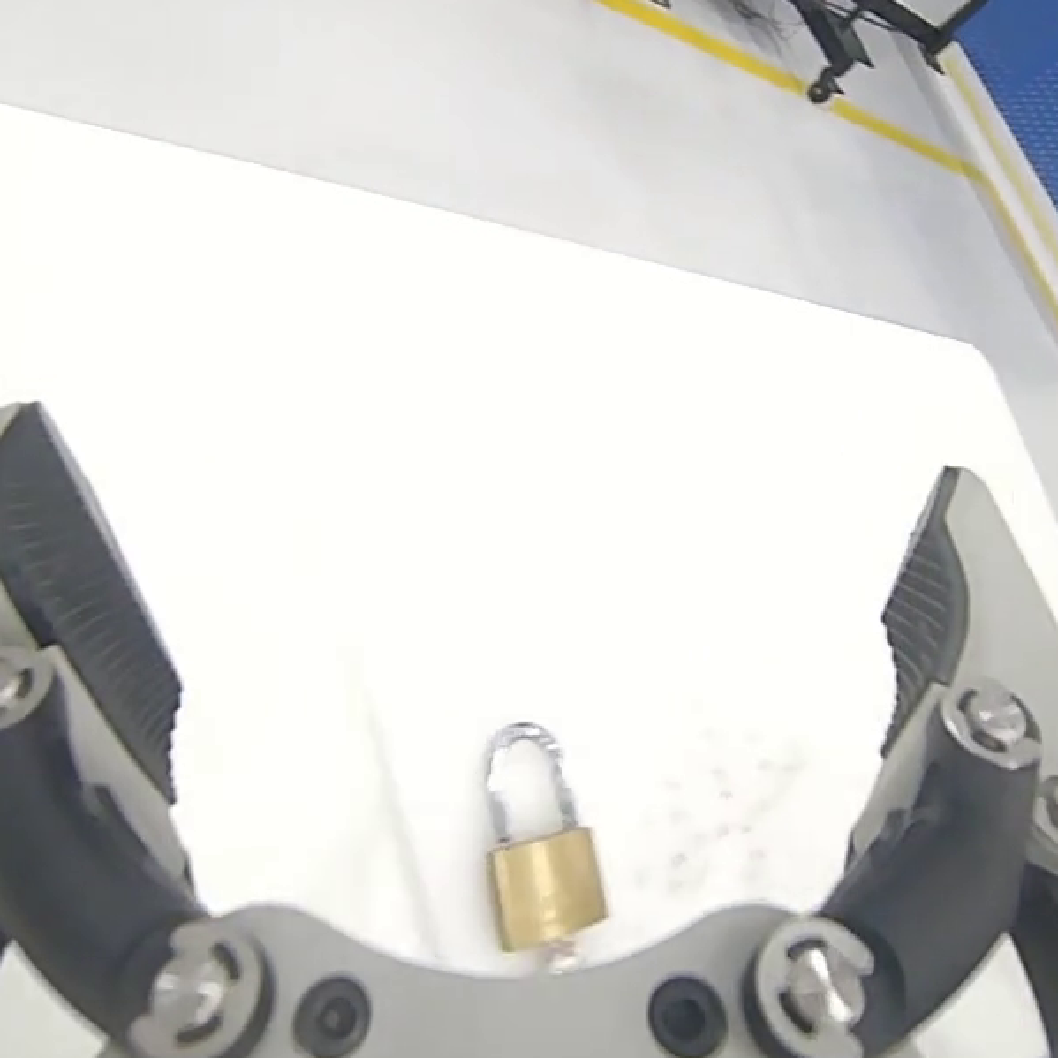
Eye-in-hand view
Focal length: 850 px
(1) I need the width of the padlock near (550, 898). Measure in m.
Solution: 0.033
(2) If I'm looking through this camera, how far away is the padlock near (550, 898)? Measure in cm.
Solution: 29.7
